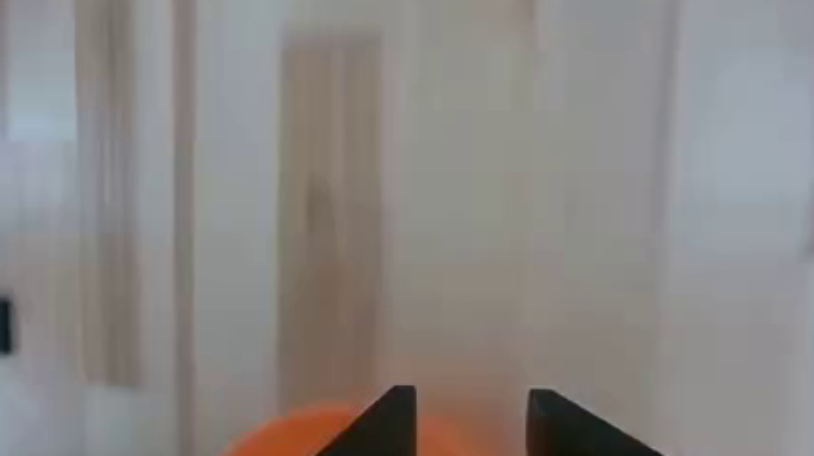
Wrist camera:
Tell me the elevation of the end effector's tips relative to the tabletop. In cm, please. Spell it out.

eleven centimetres

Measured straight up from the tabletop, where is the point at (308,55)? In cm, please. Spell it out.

zero centimetres

